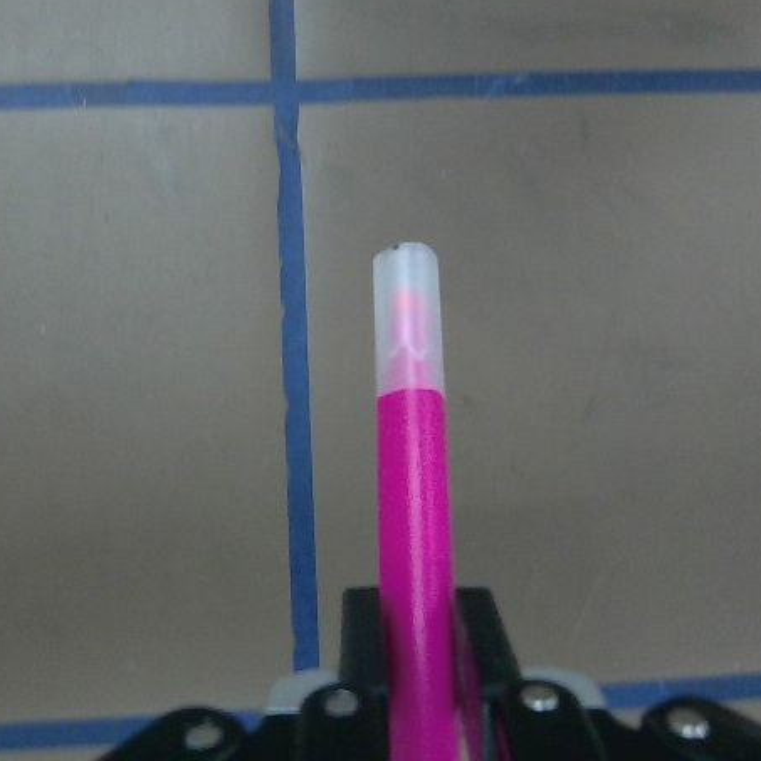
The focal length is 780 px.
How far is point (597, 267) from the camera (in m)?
0.312
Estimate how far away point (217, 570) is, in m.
0.294
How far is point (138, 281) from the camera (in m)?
0.303
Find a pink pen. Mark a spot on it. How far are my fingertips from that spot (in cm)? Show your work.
Where the fingertips would meet: pixel (417, 639), depth ~ 16.0 cm
Pink pen: pixel (414, 471), depth ~ 15.8 cm
Ahead = object depth - fingertip depth = 15.8 - 16.0 = -0.2 cm
Right of the fingertips ~ -0.1 cm
Down from the fingertips ~ -3.5 cm
Total distance = sqrt(ahead**2 + right**2 + down**2) = sqrt((-0.2)**2 + (-0.1)**2 + (-3.5)**2) = 3.5 cm
